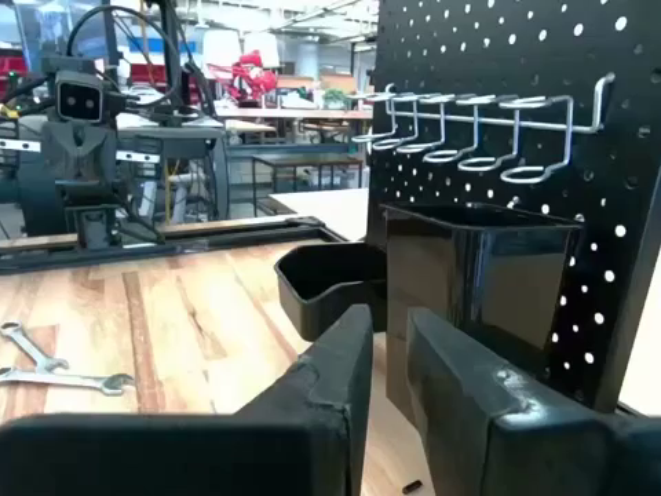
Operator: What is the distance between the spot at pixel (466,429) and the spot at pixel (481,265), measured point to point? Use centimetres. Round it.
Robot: Measured point to point, the spot at pixel (466,429) and the spot at pixel (481,265) are 17 cm apart.
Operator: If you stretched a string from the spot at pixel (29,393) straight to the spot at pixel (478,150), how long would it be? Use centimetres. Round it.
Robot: Measured point to point, the spot at pixel (29,393) and the spot at pixel (478,150) are 40 cm apart.
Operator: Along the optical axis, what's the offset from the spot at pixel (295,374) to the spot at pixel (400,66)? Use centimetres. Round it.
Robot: The depth offset of the spot at pixel (400,66) relative to the spot at pixel (295,374) is 35 cm.
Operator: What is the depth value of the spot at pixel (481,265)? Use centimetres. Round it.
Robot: The camera sees the spot at pixel (481,265) at a depth of 22 cm.
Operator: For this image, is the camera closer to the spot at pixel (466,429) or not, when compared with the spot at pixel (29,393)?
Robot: Yep.
